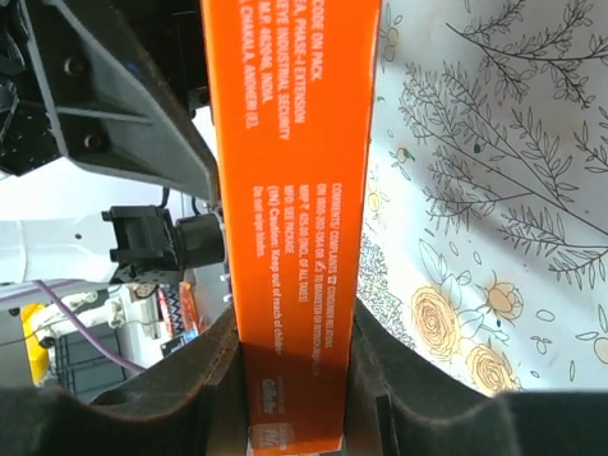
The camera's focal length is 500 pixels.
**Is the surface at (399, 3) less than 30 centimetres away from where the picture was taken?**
Yes.

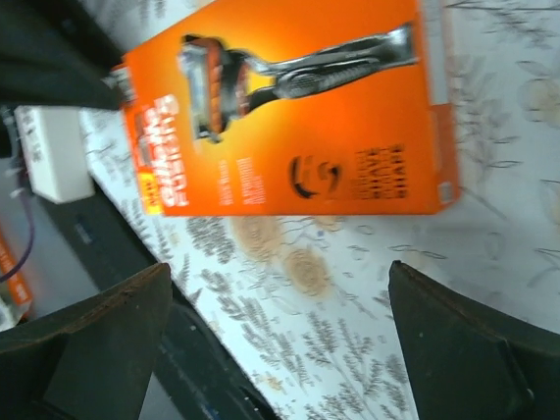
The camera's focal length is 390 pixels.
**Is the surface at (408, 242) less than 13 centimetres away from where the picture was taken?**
No.

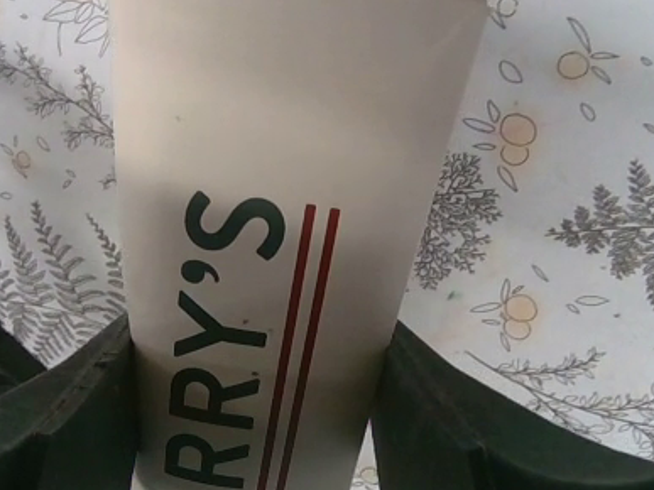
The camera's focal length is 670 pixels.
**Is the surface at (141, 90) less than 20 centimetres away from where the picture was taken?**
Yes.

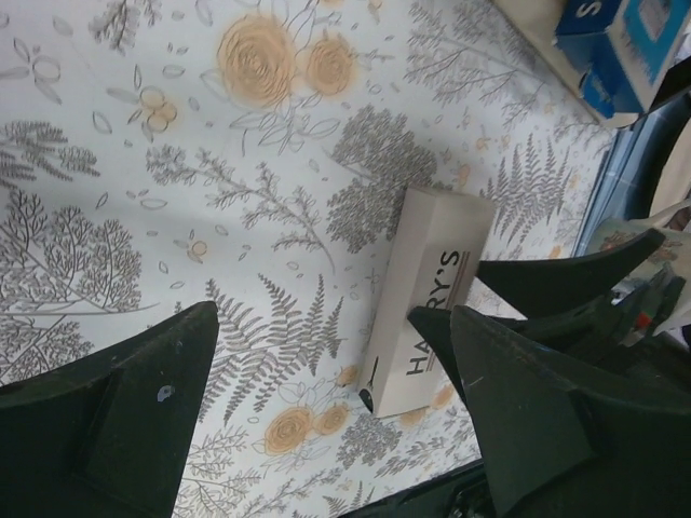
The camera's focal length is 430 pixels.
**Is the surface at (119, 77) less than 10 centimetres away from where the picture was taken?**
No.

